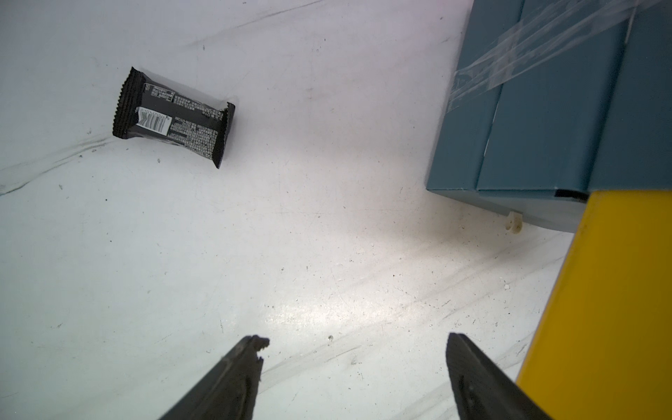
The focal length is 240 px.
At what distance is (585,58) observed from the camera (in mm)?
130

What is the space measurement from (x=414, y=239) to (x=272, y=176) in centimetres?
16.6

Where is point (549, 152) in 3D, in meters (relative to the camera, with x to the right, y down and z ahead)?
(0.120, -0.032, 0.138)

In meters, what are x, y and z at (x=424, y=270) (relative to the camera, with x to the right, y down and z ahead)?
(0.093, 0.066, 0.274)

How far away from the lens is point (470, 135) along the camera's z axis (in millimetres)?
206

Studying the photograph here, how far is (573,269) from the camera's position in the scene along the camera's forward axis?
0.118 metres

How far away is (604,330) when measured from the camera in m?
0.103

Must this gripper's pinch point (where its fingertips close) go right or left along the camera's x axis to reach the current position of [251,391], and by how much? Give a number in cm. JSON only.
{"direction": "left", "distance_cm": 3.5}

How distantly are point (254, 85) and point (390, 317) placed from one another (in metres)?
0.264

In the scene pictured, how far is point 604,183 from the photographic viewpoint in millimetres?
113

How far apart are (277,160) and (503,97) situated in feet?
0.635

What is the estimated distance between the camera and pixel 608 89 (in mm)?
119

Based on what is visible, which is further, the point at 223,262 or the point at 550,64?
the point at 223,262

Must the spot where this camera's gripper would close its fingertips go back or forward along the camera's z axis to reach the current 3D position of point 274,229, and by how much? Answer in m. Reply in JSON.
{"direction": "forward", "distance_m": 0.133}

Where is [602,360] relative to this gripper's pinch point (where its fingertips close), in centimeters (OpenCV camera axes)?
(11.1, 1.1, 0.6)

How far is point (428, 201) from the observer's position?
0.267 metres

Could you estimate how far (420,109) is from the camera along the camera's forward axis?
25.4 cm

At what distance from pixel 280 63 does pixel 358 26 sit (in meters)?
0.085

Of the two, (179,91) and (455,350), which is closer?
(455,350)

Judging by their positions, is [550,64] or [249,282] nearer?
[550,64]

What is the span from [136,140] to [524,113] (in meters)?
0.298

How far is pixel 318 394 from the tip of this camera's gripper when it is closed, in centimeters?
21.3

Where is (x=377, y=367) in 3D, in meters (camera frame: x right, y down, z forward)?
(0.037, 0.169, 0.271)

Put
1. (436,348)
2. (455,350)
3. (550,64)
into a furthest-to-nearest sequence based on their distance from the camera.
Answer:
1. (436,348)
2. (550,64)
3. (455,350)

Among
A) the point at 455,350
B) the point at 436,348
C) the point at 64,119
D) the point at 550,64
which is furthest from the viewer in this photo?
the point at 436,348

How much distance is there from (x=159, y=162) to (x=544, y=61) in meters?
0.298

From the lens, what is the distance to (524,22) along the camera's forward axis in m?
0.176
